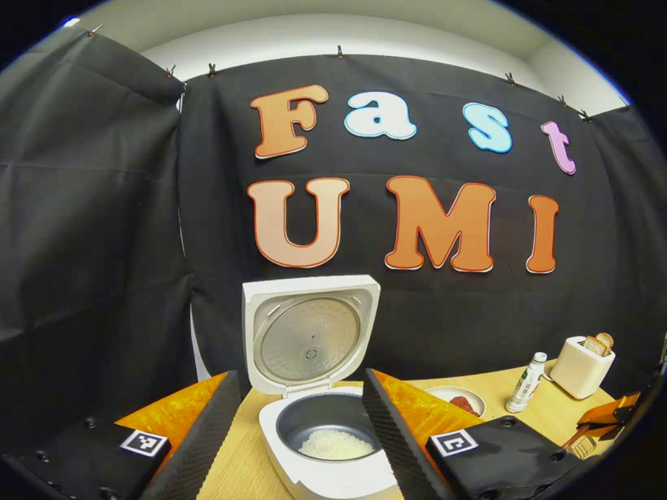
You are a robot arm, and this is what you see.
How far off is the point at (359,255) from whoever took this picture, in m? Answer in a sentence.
The point at (359,255) has a depth from the camera of 0.798 metres.

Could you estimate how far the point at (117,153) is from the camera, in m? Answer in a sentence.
The distance from the camera to the point at (117,153) is 0.546 metres.

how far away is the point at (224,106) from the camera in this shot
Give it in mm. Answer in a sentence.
The depth of the point at (224,106) is 843 millimetres.

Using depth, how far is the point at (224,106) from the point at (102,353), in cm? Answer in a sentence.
Measured in 3D, the distance from the point at (224,106) to the point at (102,353) is 108.3 centimetres.

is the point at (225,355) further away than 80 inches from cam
No

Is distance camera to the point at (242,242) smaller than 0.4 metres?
No

